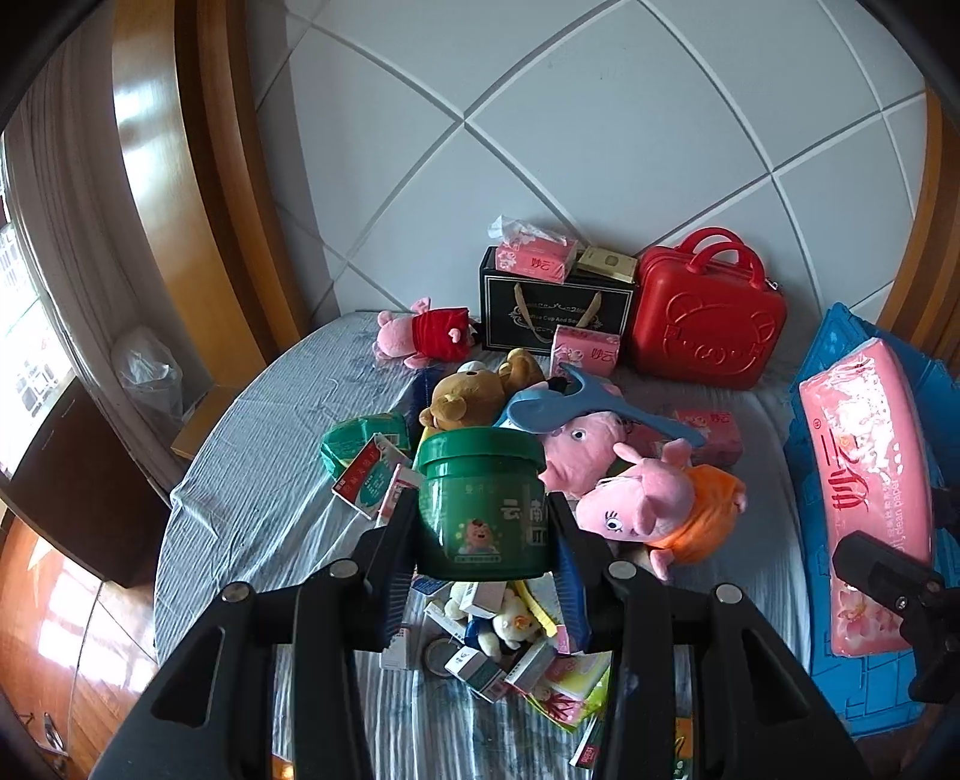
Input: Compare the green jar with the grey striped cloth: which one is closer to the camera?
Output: The green jar
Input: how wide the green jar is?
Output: Approx. 3.7 centimeters
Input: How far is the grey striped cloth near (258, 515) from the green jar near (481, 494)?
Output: Approx. 54.0 centimeters
